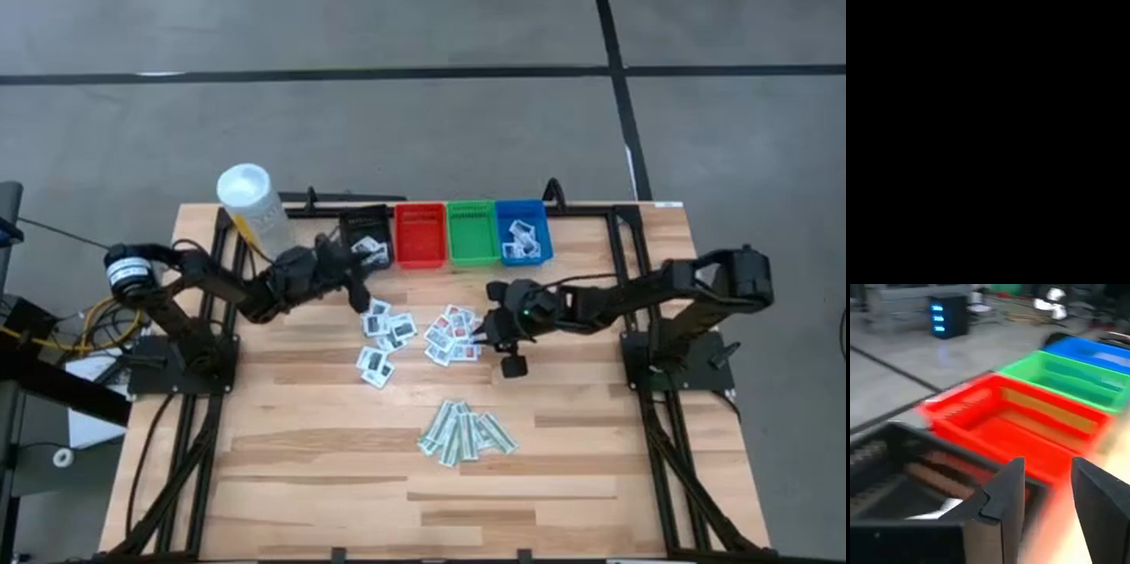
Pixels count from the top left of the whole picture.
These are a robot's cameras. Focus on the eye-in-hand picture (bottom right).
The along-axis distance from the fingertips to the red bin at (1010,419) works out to 8 inches.
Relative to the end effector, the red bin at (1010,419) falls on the left.
